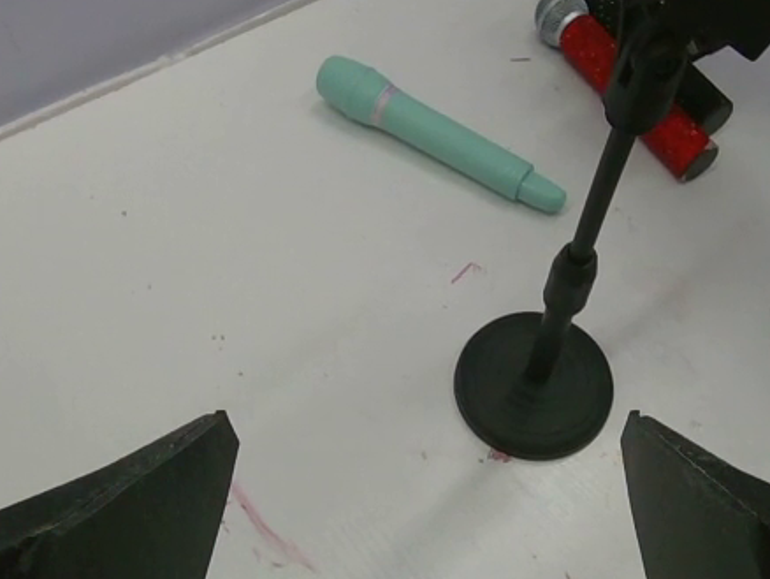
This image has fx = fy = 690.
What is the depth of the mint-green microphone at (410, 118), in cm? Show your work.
Physical size ~ 23.3 cm
Endpoints: (318, 71), (564, 197)
Size in pixels = sqrt((564 - 318)**2 + (197 - 71)**2) = 276 px
Depth = focal length * physical size / size in pixels = 690 * 23.3 / 276 = 58.2 cm
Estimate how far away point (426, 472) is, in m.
0.45
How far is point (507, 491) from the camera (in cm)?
44.4
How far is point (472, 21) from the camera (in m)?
0.68
